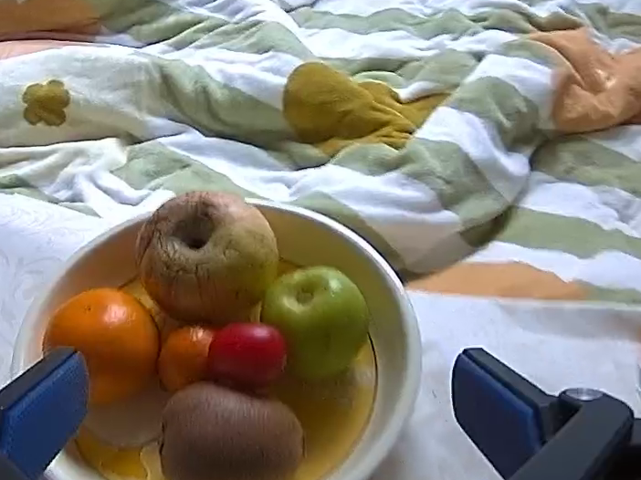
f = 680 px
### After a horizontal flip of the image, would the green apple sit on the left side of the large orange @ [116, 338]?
Yes

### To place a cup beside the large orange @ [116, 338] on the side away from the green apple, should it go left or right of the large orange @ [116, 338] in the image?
Left

